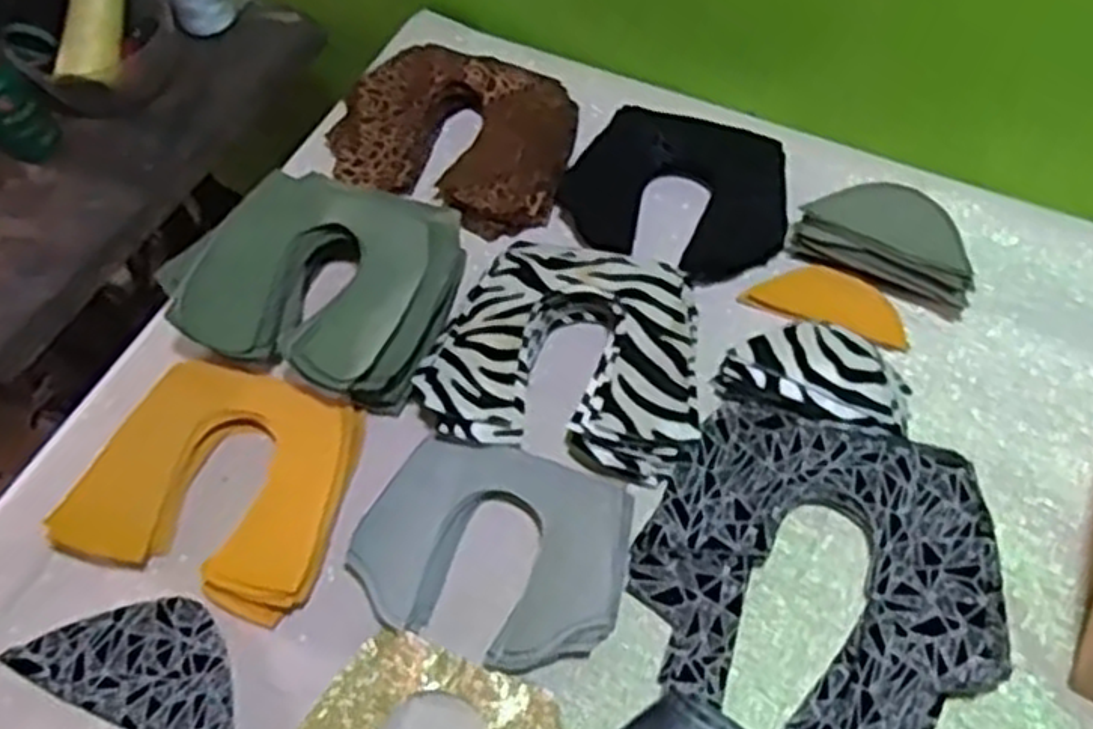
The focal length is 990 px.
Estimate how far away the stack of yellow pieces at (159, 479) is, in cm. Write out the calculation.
Opposite edges: (73, 484), (319, 576)
Real size ≈ 16.1 cm
Apparent size = √((319 - 73)² + (576 - 484)²) = 263 px
Depth = focal length × real size / apparent size = 990 × 16.1 / 263 = 60.6 cm
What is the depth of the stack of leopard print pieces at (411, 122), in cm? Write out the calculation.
Opposite edges: (351, 92), (562, 177)
Real size ≈ 17.2 cm
Apparent size = √((562 - 351)² + (177 - 92)²) = 227 px
Depth = focal length × real size / apparent size = 990 × 17.2 / 227 = 75.0 cm
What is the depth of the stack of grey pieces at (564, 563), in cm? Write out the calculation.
Opposite edges: (355, 527), (617, 618)
Real size ≈ 16.1 cm
Apparent size = √((617 - 355)² + (618 - 527)²) = 277 px
Depth = focal length × real size / apparent size = 990 × 16.1 / 277 = 57.5 cm
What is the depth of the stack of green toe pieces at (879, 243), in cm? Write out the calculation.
Opposite edges: (801, 206), (974, 278)
Real size ≈ 12.8 cm
Apparent size = √((974 - 801)² + (278 - 206)²) = 187 px
Depth = focal length × real size / apparent size = 990 × 12.8 / 187 = 67.8 cm
